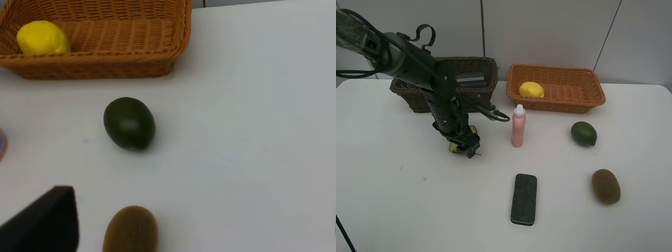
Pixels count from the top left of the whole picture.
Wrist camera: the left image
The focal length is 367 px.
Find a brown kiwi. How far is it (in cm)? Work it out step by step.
Pixel: (129, 230)
Endpoints: (107, 228), (157, 228)
Size in the image = 157 - 107 = 50 px
Actual size ~ 4.9 cm
Depth = focal length * actual size / size in the image = 367 * 4.9 / 50 = 36.0 cm
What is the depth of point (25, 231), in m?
0.09
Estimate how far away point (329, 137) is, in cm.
46.5
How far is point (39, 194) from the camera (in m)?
0.43
